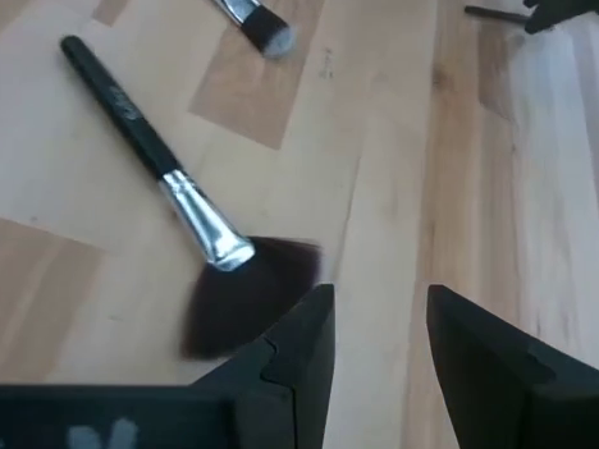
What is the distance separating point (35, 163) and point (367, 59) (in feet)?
0.620

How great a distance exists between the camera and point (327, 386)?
3.53 inches

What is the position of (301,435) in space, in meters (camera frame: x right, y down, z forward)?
(0.000, 0.033, 0.064)

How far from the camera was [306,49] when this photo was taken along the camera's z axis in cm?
24.1

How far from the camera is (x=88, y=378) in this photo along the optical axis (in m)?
0.144

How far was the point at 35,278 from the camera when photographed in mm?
149

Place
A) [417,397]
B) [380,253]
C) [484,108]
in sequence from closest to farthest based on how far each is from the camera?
[417,397] < [380,253] < [484,108]

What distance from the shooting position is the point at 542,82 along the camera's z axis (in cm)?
34.5

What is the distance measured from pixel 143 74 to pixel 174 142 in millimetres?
36

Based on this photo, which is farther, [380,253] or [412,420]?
[380,253]

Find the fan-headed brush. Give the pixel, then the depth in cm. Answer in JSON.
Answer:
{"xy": [181, 198], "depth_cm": 16.9}

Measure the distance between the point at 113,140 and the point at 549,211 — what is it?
0.905 feet

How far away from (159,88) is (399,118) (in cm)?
13.8

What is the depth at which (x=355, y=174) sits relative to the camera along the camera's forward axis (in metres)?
0.222

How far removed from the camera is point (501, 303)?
230 millimetres

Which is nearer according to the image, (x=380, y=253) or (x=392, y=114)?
(x=380, y=253)

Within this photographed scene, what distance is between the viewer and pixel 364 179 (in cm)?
22.3

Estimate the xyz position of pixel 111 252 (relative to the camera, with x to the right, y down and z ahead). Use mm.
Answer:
(-69, 10, 161)
